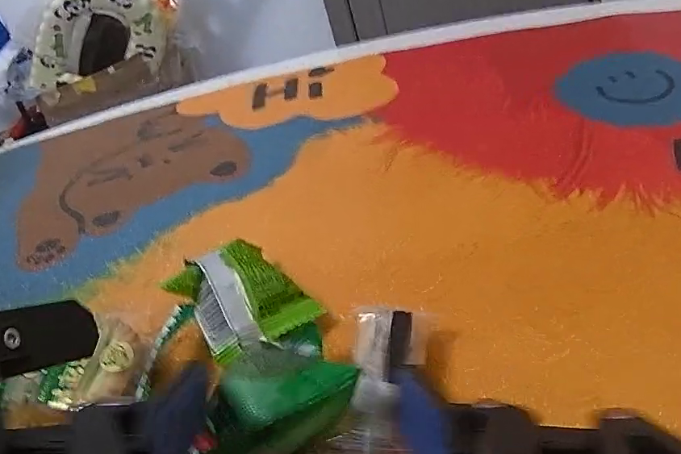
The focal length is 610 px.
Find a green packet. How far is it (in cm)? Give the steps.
Pixel: (241, 294)
Opposite edges: (200, 327), (279, 270)
Apparent size = sqrt((279 - 200)**2 + (327 - 270)**2) = 97 px
Actual size ~ 3.5 cm
Depth = focal length * actual size / apparent size = 610 * 3.5 / 97 = 22.0 cm
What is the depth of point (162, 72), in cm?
161.1
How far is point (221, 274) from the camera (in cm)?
21.6
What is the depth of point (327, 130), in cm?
33.8
